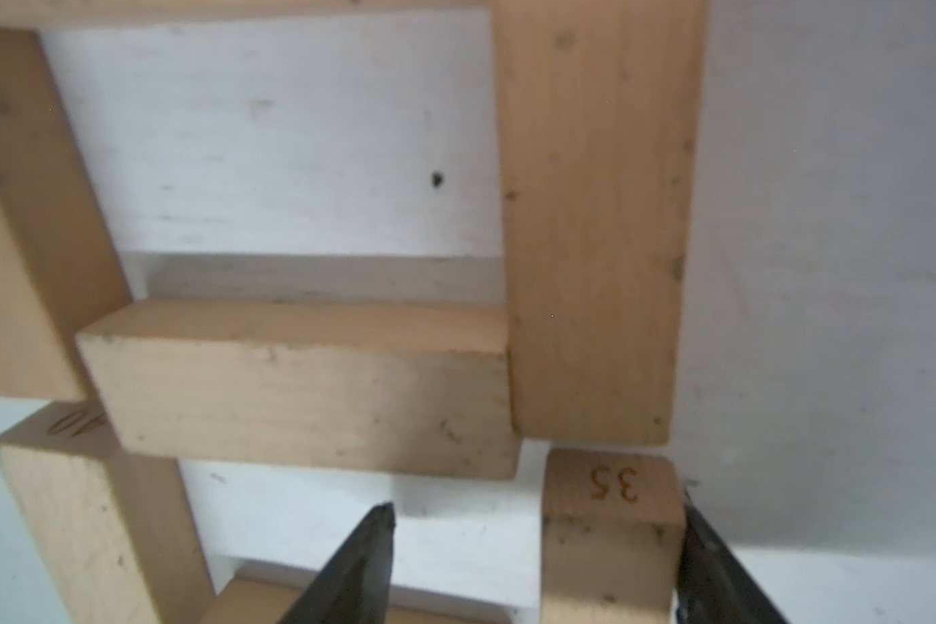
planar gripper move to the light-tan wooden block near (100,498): 8.4 cm to the left, 1.1 cm up
